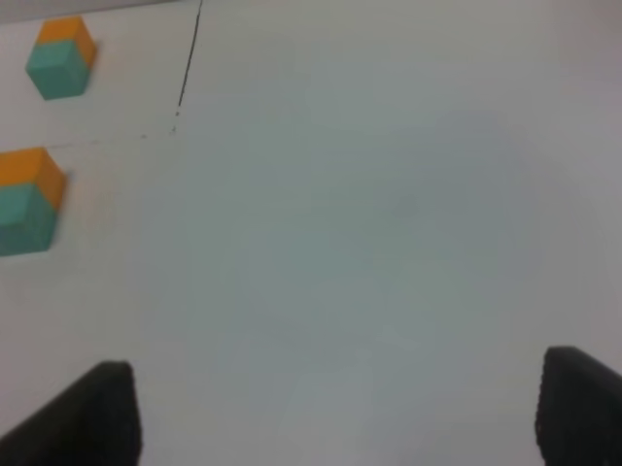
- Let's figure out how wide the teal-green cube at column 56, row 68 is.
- 2.2 in
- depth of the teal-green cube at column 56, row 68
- 22.7 in
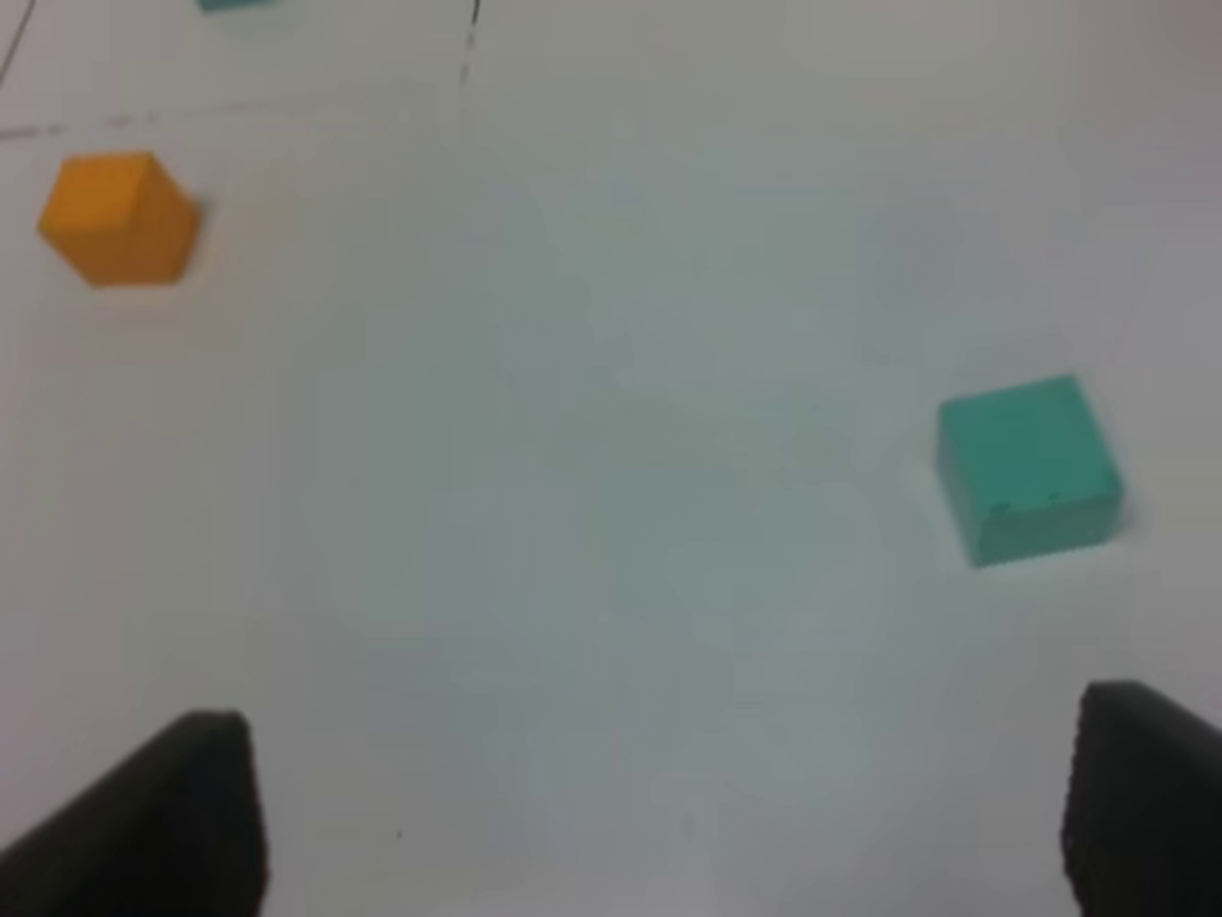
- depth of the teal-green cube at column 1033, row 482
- 13.1 in
